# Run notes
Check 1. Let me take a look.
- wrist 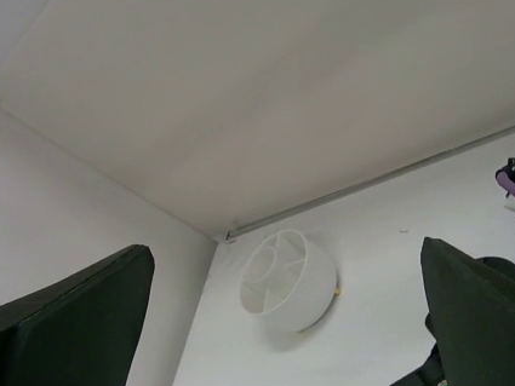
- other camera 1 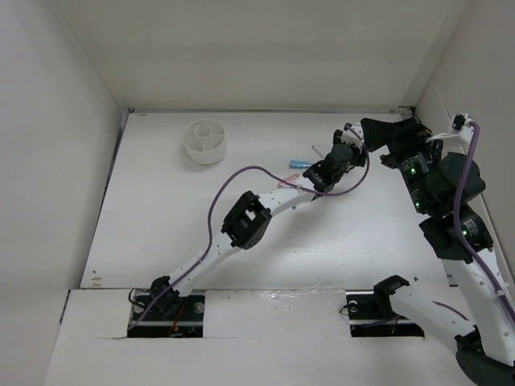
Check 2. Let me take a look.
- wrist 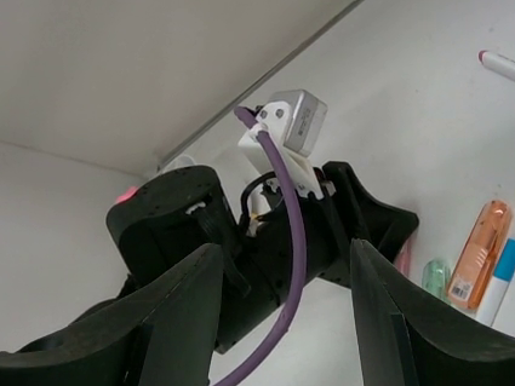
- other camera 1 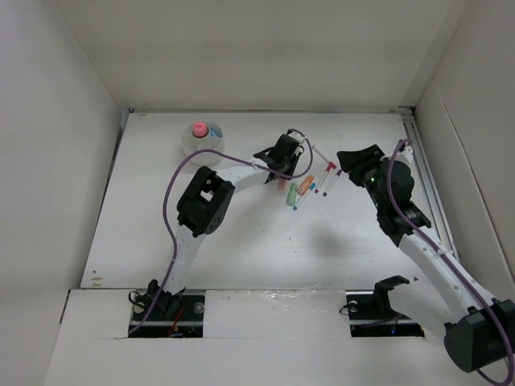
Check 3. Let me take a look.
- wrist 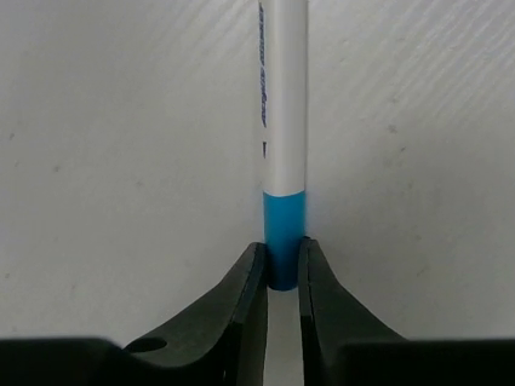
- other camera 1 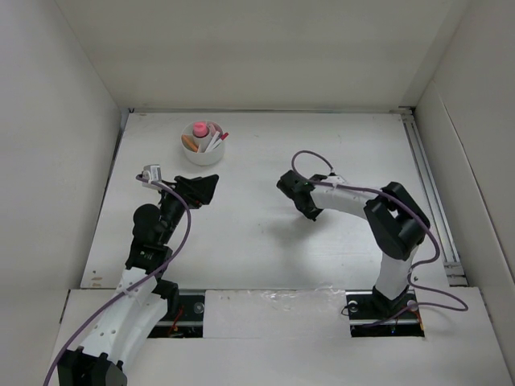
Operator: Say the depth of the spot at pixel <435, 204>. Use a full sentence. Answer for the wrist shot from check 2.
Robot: The range from the camera to the spot at pixel <435, 204> is 40.2 centimeters.
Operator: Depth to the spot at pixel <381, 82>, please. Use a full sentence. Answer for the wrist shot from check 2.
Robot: The distance from the camera to the spot at pixel <381, 82> comes out to 49.7 centimeters.
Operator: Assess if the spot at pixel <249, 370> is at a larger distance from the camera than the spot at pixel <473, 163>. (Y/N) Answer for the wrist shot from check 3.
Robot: N
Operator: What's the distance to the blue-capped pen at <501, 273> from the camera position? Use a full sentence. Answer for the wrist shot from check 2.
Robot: The blue-capped pen at <501, 273> is at a depth of 33.3 centimeters.
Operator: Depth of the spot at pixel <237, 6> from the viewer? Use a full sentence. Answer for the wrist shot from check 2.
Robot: Measured from the camera, the spot at pixel <237, 6> is 63.0 centimeters away.
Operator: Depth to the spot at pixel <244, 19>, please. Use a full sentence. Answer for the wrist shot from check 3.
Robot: From the lens, the spot at pixel <244, 19> is about 13.8 centimeters away.
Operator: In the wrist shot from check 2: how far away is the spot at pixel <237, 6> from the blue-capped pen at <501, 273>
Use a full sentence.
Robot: The distance of the blue-capped pen at <501, 273> from the spot at pixel <237, 6> is about 47.1 centimeters.
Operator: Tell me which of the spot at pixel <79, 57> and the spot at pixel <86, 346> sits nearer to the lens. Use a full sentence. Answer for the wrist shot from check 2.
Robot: Between the spot at pixel <86, 346> and the spot at pixel <79, 57>, the nearer to the camera turns out to be the spot at pixel <86, 346>.
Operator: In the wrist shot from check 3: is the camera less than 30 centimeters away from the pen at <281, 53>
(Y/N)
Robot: Y
